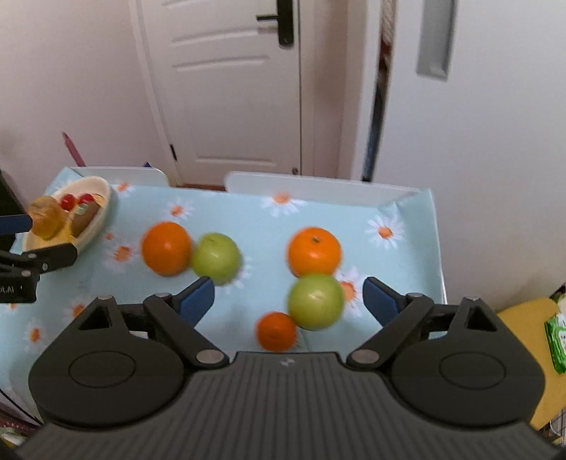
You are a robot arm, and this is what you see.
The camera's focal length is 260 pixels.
Of the pair the surface at (139, 141) and the surface at (246, 222), the one farther out is the surface at (139, 141).
Of the pair the surface at (196, 337) and the surface at (155, 105), the one farther out is the surface at (155, 105).
Of the pair the surface at (415, 144) and the surface at (277, 287), the one farther out is the surface at (415, 144).
The distance from the surface at (277, 287) to the surface at (415, 144) is 280 mm.
The camera sees the surface at (136, 213) at a depth of 362 mm.
